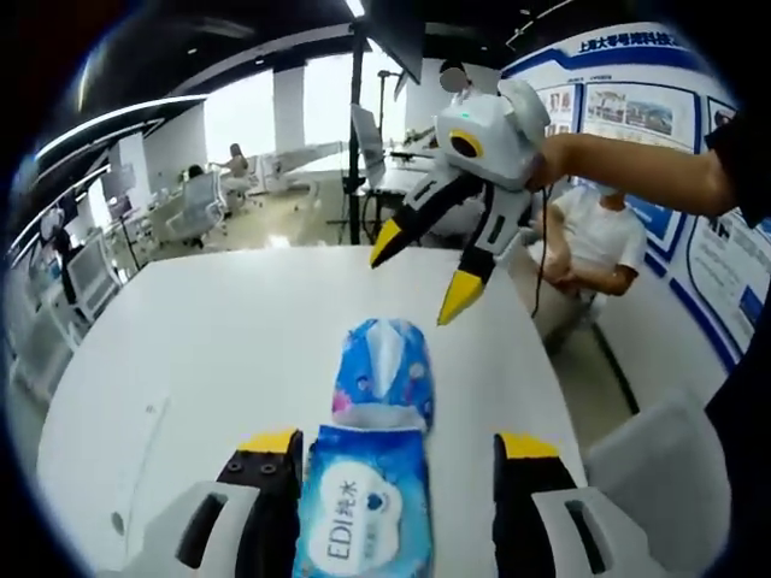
gripper opening for the blue wet-wipe pack at (383, 385) - 10.0 centimeters
shallower of the white shirt at (604, 237) and the blue wet-wipe pack at (383, 385) - The blue wet-wipe pack
the white shirt at (604, 237) → the blue wet-wipe pack at (383, 385) length - 103.3 centimeters
